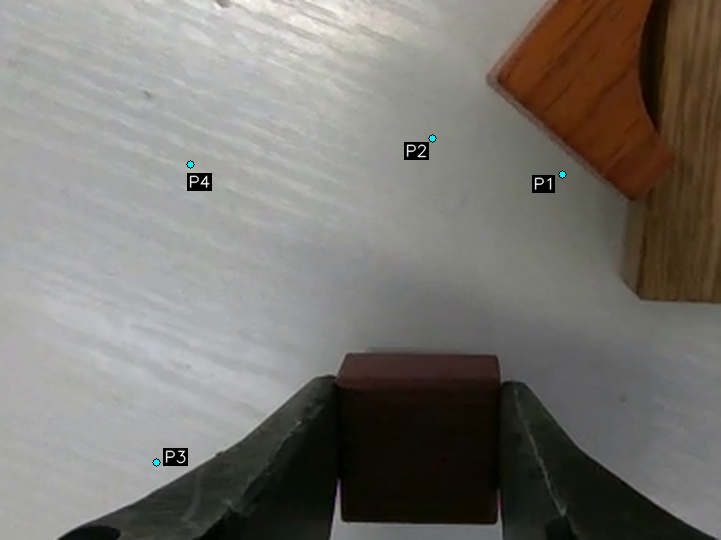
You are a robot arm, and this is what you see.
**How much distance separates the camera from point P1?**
Roughly 0.146 m.

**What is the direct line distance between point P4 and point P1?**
Best guess: 0.071 m.

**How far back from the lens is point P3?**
0.167 m or so.

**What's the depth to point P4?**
The depth is 0.152 m.

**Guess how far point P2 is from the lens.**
Somewhere near 0.147 m.

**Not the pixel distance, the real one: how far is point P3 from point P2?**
roughly 0.089 m

